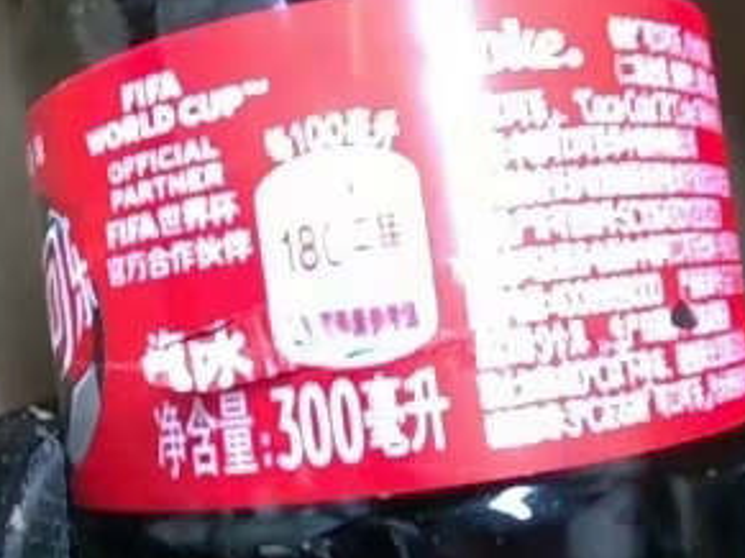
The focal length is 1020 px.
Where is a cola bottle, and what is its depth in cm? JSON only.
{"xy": [377, 154], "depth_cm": 7.1}
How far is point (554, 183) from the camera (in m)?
0.072
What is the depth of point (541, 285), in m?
0.071
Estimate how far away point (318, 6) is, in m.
0.071
